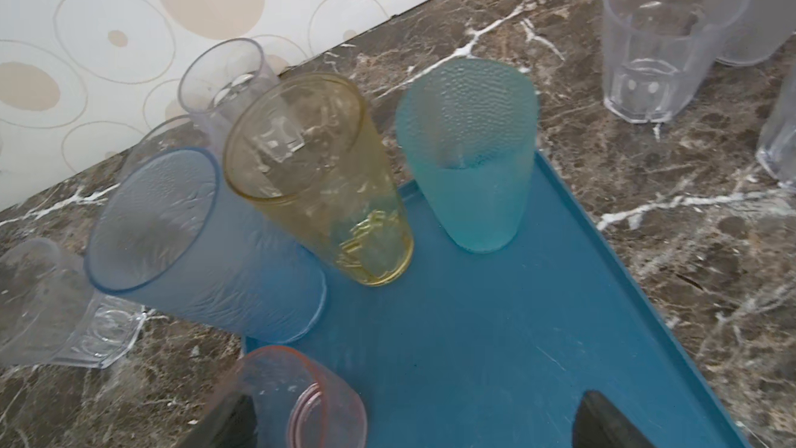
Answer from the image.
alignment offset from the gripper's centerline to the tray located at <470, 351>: right 42 mm and down 125 mm
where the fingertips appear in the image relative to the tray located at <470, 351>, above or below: below
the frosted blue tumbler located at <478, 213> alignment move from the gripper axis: right 44 mm and down 37 mm
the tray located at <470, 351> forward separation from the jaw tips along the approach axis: 135 mm
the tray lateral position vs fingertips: right 42 mm
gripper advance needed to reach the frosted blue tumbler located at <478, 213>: 155 mm
